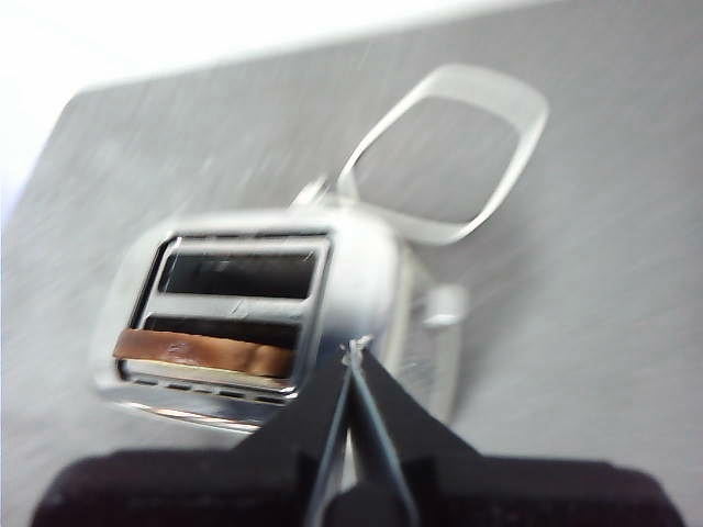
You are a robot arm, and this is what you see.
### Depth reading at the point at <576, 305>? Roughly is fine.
roughly 0.43 m

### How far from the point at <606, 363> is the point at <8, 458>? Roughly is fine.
roughly 0.71 m

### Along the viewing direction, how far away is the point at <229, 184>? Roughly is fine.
roughly 0.68 m

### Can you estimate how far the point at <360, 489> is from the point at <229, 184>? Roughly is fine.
roughly 0.64 m

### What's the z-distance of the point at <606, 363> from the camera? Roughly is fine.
roughly 0.40 m

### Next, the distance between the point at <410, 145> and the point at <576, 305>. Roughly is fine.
roughly 0.26 m

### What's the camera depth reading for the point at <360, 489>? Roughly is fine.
roughly 0.08 m

